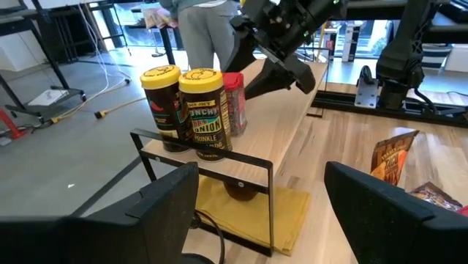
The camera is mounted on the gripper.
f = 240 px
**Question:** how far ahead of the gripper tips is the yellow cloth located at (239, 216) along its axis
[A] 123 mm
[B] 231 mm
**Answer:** [B]

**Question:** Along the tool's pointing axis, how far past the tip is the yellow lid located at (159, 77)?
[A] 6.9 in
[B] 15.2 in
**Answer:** [A]

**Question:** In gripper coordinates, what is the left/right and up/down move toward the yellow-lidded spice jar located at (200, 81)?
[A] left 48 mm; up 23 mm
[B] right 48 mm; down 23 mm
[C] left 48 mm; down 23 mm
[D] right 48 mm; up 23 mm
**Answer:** [A]

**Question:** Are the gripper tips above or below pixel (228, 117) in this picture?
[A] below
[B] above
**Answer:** [A]

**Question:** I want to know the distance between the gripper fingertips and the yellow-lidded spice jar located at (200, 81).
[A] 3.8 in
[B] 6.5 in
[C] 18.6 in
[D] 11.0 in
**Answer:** [B]

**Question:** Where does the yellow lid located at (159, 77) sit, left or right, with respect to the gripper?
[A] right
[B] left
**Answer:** [B]

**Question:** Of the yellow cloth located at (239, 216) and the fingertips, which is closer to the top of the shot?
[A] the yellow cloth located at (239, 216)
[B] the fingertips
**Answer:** [B]

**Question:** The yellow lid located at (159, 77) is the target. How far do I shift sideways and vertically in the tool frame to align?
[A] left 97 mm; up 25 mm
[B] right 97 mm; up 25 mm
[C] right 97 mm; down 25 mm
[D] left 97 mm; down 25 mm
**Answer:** [A]

